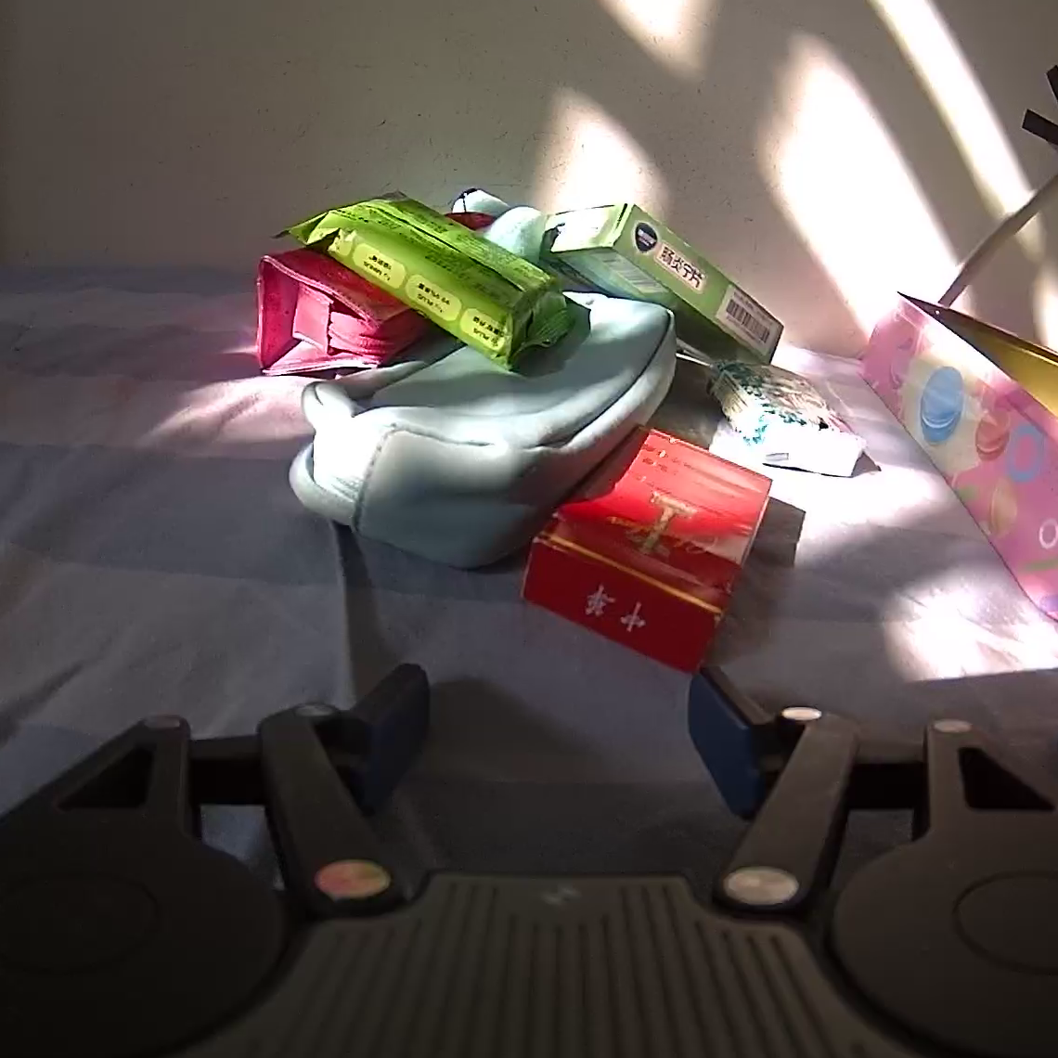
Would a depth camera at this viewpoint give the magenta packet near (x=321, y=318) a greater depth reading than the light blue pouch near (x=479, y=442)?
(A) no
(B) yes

B

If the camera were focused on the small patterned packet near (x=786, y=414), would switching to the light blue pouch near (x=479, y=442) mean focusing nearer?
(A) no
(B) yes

B

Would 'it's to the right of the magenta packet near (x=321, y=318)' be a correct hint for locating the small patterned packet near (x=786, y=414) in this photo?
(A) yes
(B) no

A

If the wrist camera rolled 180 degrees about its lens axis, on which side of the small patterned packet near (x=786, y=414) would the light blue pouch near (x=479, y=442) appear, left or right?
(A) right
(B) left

A

